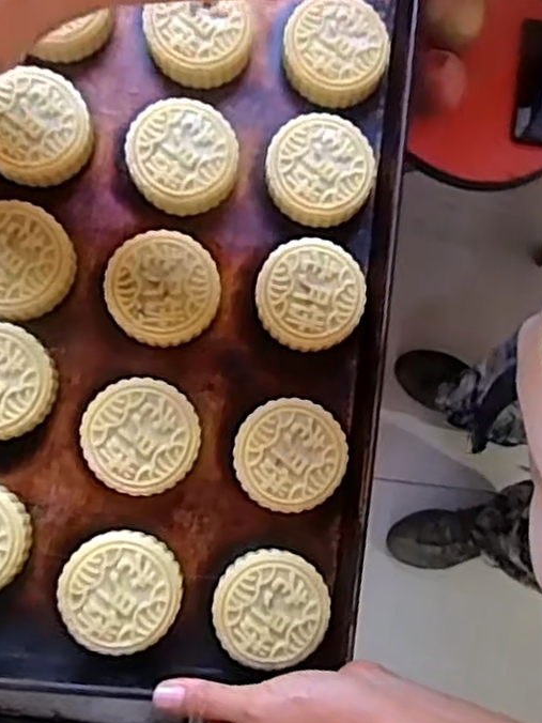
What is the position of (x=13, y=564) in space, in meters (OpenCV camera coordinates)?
(-0.153, 0.122, 0.452)

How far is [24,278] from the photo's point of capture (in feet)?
1.557

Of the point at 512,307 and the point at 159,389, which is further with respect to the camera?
the point at 512,307

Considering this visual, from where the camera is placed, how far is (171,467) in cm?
46.6

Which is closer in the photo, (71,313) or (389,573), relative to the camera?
(71,313)

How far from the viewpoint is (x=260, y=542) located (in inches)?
19.04

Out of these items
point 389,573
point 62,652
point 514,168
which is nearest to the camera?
point 62,652

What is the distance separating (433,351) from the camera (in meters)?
1.330

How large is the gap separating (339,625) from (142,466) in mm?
157

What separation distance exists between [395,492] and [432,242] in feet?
1.539

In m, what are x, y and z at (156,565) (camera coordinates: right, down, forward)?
(-0.069, 0.126, 0.458)

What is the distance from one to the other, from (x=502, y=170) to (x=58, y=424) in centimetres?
67.7

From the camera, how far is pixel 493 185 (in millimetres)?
935

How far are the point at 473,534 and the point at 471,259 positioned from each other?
0.524 m

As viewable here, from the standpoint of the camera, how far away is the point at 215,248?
511mm

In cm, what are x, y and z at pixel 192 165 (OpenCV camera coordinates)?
(-4.9, -12.6, 49.2)

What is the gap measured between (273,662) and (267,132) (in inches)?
13.98

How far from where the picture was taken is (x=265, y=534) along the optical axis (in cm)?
48.5

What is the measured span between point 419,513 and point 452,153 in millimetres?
649

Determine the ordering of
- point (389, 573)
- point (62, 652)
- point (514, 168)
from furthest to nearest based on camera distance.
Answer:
point (389, 573) > point (514, 168) > point (62, 652)

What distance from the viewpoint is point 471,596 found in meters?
1.284

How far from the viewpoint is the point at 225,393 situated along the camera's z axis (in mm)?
498
